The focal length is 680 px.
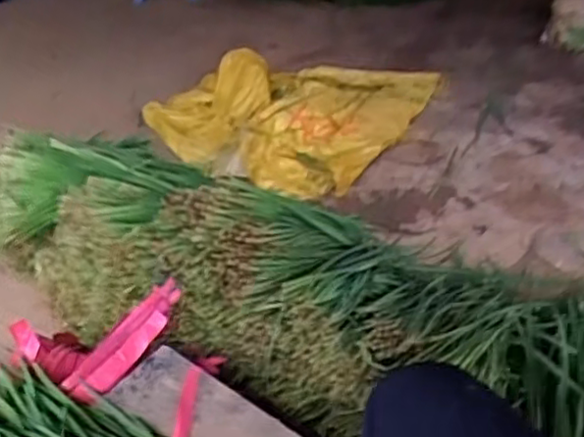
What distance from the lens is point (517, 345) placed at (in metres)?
0.818

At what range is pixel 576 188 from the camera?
1.433 m

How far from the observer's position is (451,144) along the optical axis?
1.654 metres

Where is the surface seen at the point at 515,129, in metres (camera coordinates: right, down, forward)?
(0.543, -0.216, 1.666)

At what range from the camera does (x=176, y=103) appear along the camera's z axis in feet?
6.501

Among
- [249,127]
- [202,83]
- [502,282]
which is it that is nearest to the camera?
[502,282]

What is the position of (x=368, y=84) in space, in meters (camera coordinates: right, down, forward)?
(0.212, -0.373, 1.892)

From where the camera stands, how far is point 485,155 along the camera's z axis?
5.195 ft

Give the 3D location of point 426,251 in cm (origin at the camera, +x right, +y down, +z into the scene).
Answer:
(25.7, 6.3, 130.6)

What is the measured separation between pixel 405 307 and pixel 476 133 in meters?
0.945

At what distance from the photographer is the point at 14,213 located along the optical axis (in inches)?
42.32

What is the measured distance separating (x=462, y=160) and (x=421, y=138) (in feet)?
0.445

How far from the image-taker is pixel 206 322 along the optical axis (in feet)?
2.727

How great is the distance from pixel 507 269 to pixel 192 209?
2.208 ft

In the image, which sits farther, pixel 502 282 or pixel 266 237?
pixel 502 282

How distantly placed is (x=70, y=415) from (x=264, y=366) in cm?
26.2

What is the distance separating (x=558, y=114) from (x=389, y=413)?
1.389 metres

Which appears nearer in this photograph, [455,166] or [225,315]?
[225,315]

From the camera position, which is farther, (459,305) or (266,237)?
(459,305)

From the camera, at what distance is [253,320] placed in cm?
79.2

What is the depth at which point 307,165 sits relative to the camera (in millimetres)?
1530

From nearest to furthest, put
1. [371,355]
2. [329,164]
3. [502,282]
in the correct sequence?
1. [371,355]
2. [502,282]
3. [329,164]

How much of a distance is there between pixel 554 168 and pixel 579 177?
2.43 inches
